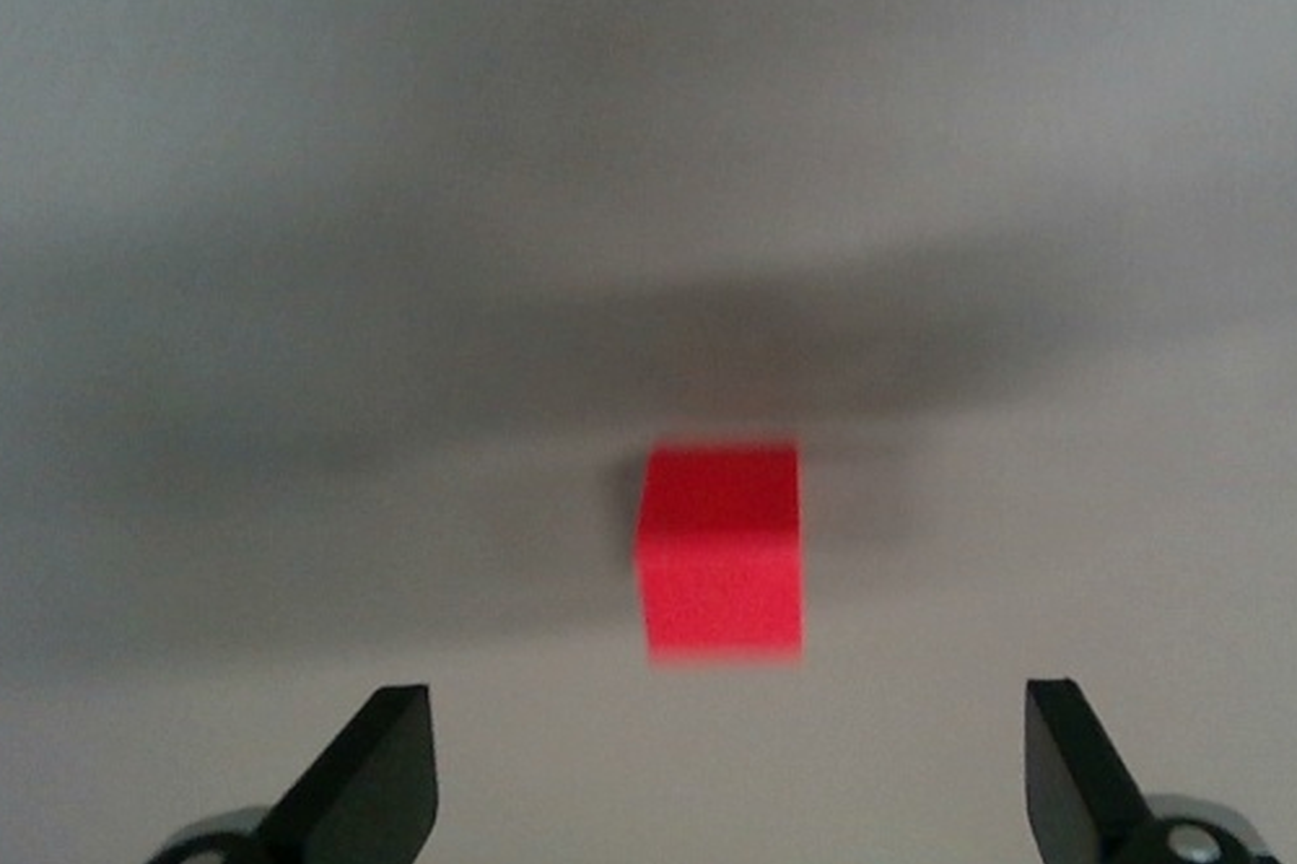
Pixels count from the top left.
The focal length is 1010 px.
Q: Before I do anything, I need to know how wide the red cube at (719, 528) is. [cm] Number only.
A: 3.5
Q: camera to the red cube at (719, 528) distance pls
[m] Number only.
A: 0.221
